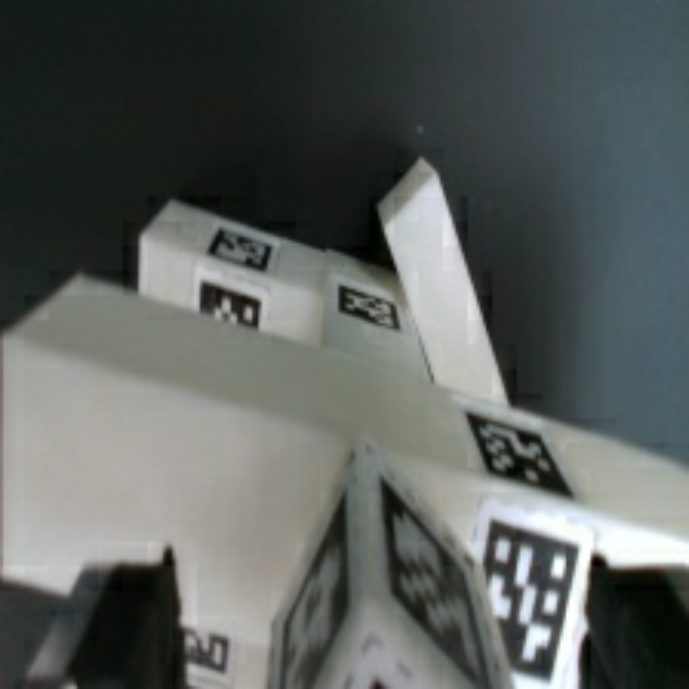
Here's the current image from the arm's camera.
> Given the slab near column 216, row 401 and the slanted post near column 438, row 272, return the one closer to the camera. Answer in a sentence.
Of the slab near column 216, row 401 and the slanted post near column 438, row 272, nearest the camera position is the slab.
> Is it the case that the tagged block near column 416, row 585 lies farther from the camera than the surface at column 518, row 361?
no
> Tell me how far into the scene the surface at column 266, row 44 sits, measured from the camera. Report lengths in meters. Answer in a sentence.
The surface at column 266, row 44 appears at a camera distance of 0.180m.
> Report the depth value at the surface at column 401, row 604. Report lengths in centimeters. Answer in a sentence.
The depth of the surface at column 401, row 604 is 6.7cm.
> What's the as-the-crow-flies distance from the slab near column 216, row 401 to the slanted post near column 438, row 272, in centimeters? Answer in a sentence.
The distance of the slab near column 216, row 401 from the slanted post near column 438, row 272 is about 9.1cm.
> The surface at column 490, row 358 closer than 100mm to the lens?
no
